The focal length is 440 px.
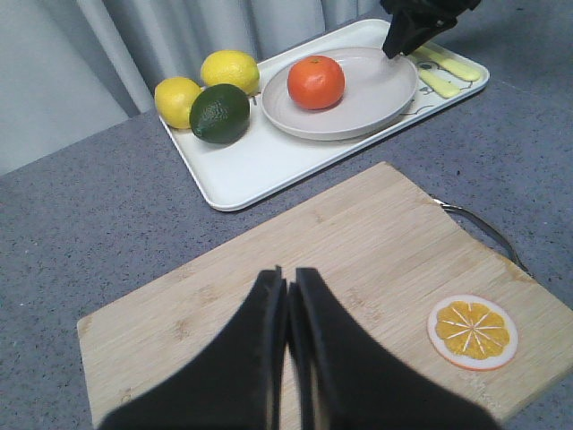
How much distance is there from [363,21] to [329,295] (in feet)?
2.229

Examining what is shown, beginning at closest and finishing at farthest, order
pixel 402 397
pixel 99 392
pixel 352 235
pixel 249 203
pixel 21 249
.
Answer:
pixel 402 397
pixel 99 392
pixel 352 235
pixel 249 203
pixel 21 249

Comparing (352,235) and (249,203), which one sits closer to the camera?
(352,235)

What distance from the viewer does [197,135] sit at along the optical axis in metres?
0.528

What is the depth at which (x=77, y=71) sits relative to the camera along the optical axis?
1.919 feet

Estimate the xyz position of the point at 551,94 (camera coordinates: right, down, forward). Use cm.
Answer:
(30.3, -11.5, 50.7)

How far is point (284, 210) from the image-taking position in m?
0.458

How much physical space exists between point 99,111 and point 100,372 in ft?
1.313

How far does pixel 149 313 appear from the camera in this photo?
1.230 feet

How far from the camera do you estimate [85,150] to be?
61.4 centimetres

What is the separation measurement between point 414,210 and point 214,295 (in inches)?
7.68

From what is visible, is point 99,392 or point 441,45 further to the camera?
point 441,45

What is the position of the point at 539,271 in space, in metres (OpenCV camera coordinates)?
(0.201, 0.061, 0.354)

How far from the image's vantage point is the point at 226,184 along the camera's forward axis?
1.640 feet

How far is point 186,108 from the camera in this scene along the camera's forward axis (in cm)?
55.9

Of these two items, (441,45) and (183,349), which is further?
(441,45)

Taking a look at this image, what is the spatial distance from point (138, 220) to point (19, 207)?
17.8cm

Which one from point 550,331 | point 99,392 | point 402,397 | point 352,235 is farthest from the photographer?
point 352,235

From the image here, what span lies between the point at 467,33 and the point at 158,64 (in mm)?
455

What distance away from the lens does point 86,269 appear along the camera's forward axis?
450mm

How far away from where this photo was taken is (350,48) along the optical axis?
2.046ft

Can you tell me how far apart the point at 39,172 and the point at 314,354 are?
0.618 metres

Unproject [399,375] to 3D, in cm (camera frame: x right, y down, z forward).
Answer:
(1.8, 2.8, 7.0)
